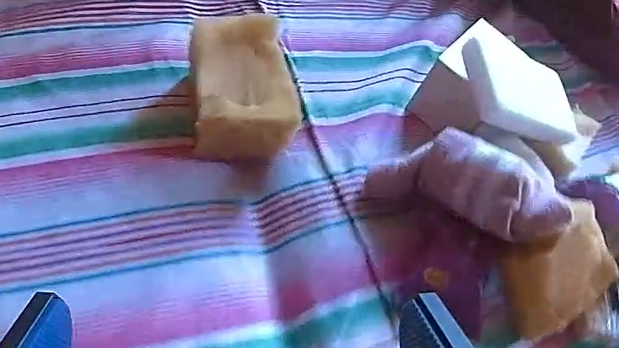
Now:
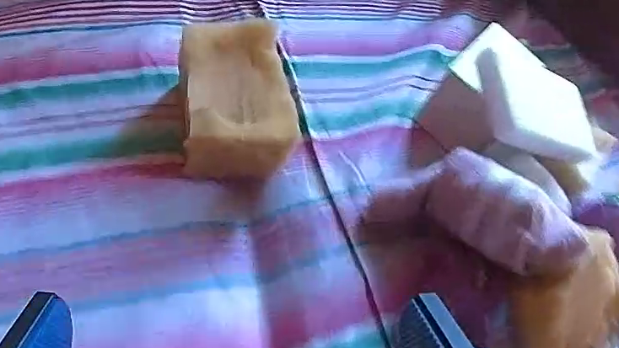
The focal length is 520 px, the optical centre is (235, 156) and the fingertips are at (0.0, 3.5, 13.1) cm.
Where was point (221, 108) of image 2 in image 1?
[229, 94]
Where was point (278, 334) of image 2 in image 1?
[285, 301]
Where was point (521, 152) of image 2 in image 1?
[507, 133]
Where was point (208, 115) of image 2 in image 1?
[217, 100]
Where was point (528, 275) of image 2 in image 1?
[514, 242]
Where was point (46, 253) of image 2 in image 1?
[68, 228]
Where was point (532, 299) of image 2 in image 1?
[519, 265]
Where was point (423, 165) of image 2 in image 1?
[416, 147]
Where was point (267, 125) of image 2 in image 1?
[271, 107]
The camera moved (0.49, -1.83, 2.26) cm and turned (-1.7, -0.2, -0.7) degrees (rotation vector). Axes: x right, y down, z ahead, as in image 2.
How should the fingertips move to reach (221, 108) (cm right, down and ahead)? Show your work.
In image 1: (229, 94)
Lens distortion: small
Corrected for the turn = (229, 94) rotated by (1.7, 0.2, 0.7) degrees = (232, 78)
Disparity in y = 78 - 108 = -30 px
Pixels from centre = 78 - 156 = -78 px
Depth = (focal length * move down - pixels from centre * move ahead) / disparity = (520 * (-1.83) - (-78) * 2.26) / (-30) = (-951.6 - (-176.28)) / (-30) = -775.32 / (-30) = 25.8 cm
Right of the camera = (x - centre x) * depth / focal length = (221 - 235) * 25.8 / 520 = -0.7 cm
Down from the camera = (y - centre y) * depth / focal length = (108 - 156) * 25.8 / 520 = -2.4 cm
From the fingertips = (right, down, depth) - fingertips = (-0.7, -2.4, 25.8) - (0.0, 3.5, 13.1) = (-0.7, -5.9, 12.7) cm
Is that point where the fingertips would close? no
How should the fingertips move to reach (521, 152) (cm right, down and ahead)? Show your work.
In image 1: (507, 133)
Lens distortion: large, but it has little effect on this depth
Corrected for the turn = (507, 133) rotated by (1.7, 0.2, 0.7) degrees = (510, 121)
Disparity in y = 121 - 152 = -31 px
Pixels from centre = 121 - 156 = -35 px
Depth = (focal length * move down - pixels from centre * move ahead) / disparity = (520 * (-1.83) - (-35) * 2.26) / (-31) = (-951.6 - (-79.1)) / (-31) = -872.5 / (-31) = 28.1 cm
Right of the camera ~ 17.3 cm
Down from the camera ~ -0.2 cm
From the fingertips = (right, down, depth) - fingertips = (17.3, -0.2, 28.1) - (0.0, 3.5, 13.1) = (17.3, -3.7, 15.0) cm
Is that point where the fingertips would close? no
